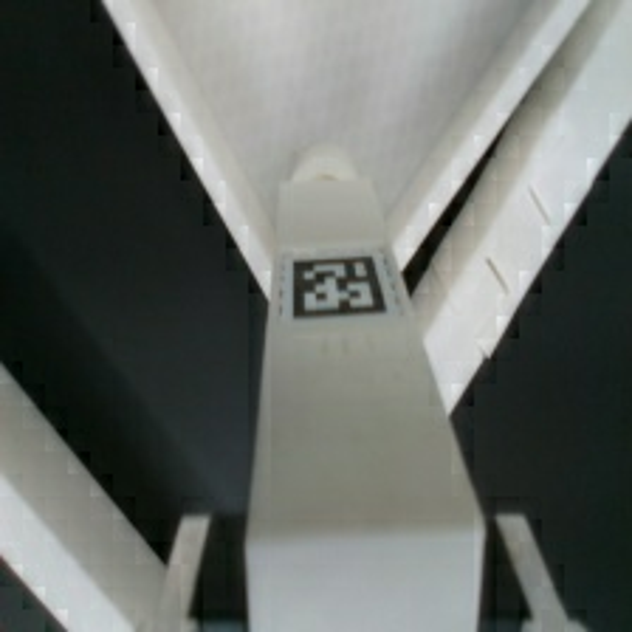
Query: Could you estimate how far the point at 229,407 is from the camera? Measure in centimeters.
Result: Depth: 21.2 cm.
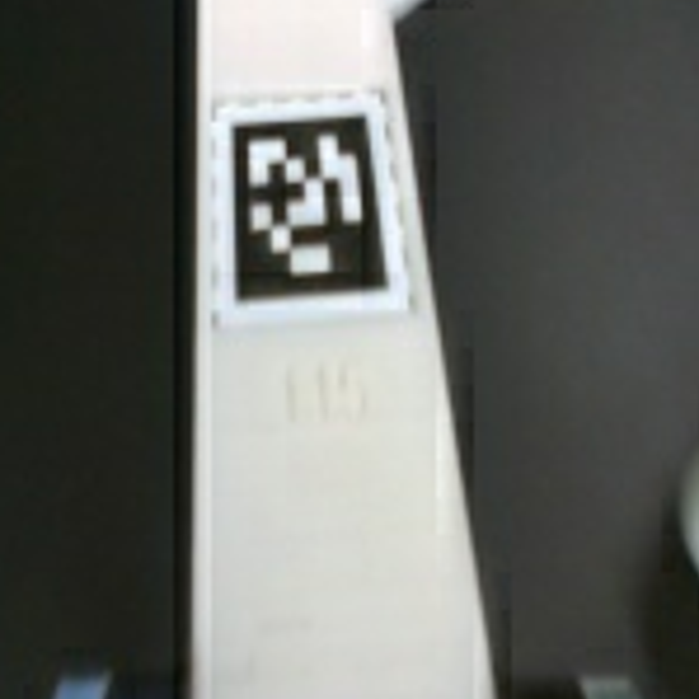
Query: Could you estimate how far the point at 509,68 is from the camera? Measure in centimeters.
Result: Depth: 27.5 cm.
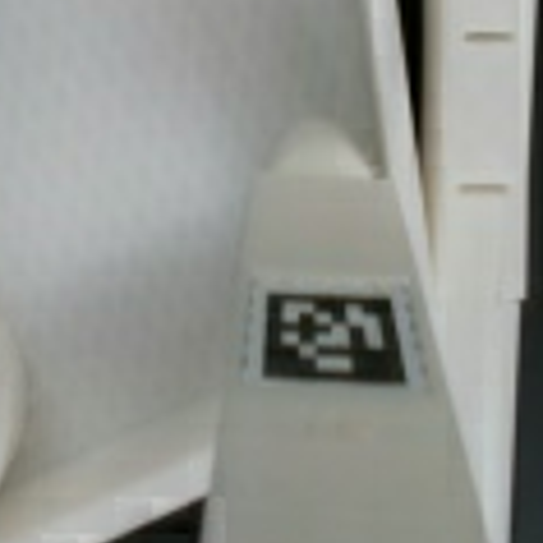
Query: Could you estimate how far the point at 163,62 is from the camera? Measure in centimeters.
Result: Depth: 19.9 cm.
